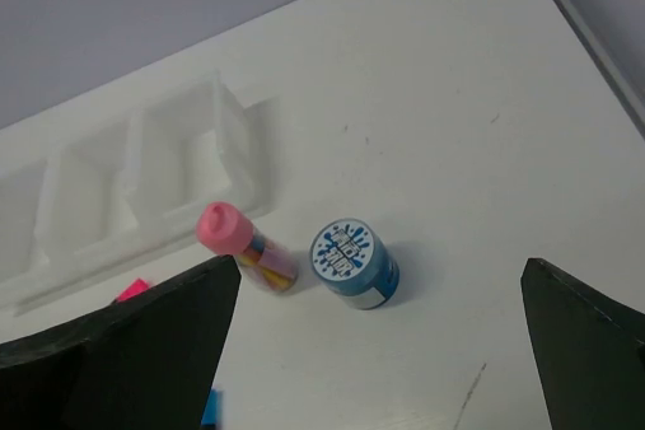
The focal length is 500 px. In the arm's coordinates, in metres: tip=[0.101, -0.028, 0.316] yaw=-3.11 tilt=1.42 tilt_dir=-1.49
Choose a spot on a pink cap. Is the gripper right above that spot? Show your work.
Pink cap: pixel (223, 228)
Spot straight below the gripper: (511, 414)
Gap right in the image ≈ -0.208 m
Gap up in the image ≈ 0.138 m
Image right, in the arm's axes = (cos(yaw), sin(yaw)) = (cos(-3.11), sin(-3.11)) = (-1.000, -0.032)
Image up, in the arm's axes = (-sin(yaw), cos(yaw)) = (0.032, -1.000)
Move = gap right × image right + gap up × image up = -0.208 × (-1.000, -0.032) + 0.138 × (0.032, -1.000) = (0.212, -0.131) m
New position = tip + move = (0.101, -0.028) + (0.212, -0.131) = (0.313, -0.159) m
Length of the move = √(0.212² + (-0.131)²) = 0.249 m
Lined up (within 0.02 m)? 0.249 ≥ 0.02, so no
